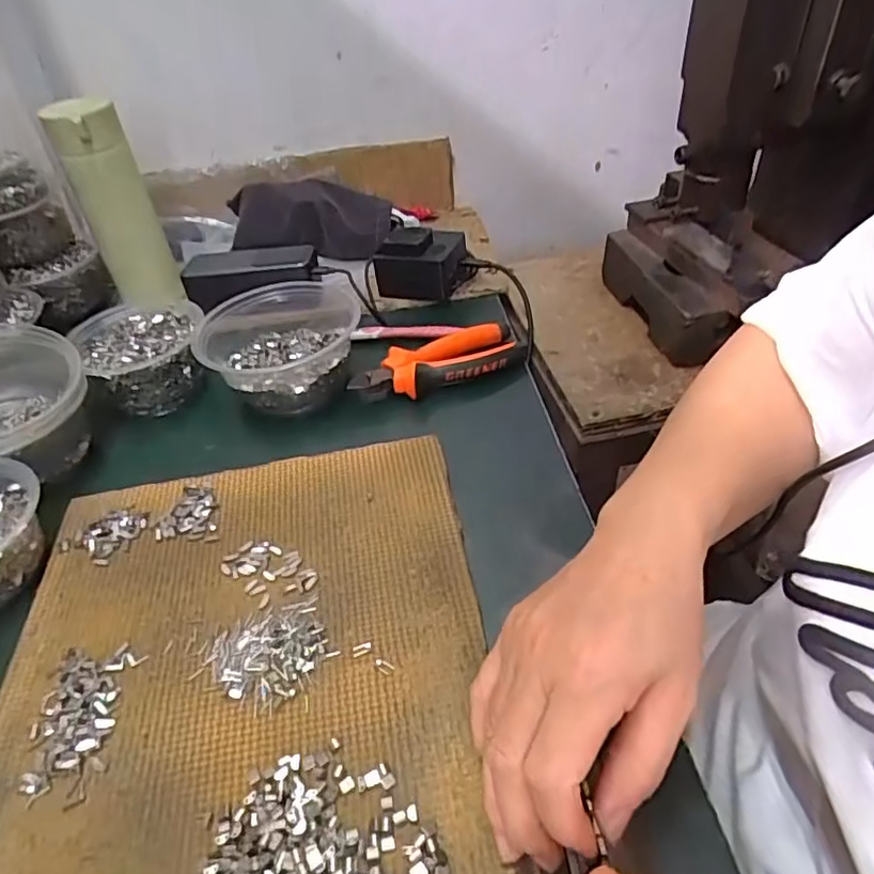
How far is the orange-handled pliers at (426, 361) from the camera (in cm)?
53.2
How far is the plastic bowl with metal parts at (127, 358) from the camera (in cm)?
54.8
